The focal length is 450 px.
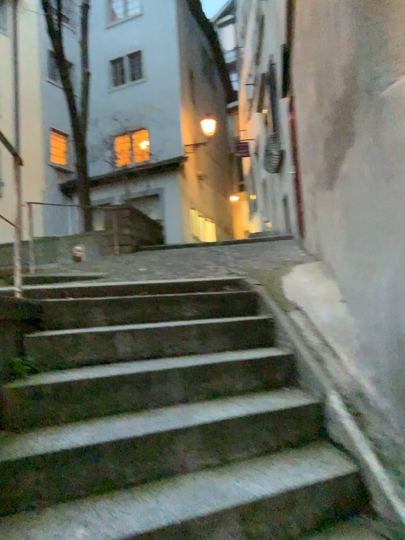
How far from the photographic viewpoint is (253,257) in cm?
462

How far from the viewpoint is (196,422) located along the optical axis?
6.02ft

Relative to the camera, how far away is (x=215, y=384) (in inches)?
85.7

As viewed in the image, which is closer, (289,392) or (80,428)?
(80,428)

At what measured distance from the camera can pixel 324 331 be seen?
8.19 ft

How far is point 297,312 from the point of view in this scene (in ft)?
9.16

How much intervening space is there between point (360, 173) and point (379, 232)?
0.39m

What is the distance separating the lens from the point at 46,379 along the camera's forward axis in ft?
6.19

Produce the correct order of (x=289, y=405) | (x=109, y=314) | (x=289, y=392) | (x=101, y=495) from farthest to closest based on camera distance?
(x=109, y=314), (x=289, y=392), (x=289, y=405), (x=101, y=495)

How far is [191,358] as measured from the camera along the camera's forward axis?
7.33 feet

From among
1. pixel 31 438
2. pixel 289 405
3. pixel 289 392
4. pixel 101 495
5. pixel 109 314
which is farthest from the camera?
pixel 109 314

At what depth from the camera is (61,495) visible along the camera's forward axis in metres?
1.52

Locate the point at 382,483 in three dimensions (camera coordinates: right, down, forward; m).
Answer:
(0.64, 0.78, 1.59)

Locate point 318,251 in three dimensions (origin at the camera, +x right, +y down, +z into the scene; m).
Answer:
(1.01, -0.11, 3.88)

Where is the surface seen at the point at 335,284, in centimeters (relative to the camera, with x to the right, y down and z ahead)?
(90, 14, 300)

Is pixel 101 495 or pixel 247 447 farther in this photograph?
pixel 247 447

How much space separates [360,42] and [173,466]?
1912 mm

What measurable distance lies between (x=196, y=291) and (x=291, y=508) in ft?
5.74

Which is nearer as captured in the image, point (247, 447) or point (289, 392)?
point (247, 447)

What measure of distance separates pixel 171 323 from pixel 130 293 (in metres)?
0.40

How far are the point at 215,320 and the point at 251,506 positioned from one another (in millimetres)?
1293

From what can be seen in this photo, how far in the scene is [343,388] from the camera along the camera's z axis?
2.06 meters

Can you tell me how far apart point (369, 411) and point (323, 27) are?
2333mm
